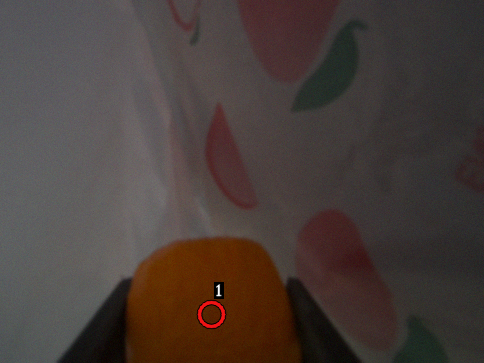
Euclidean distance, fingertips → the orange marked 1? around 0.9 inches
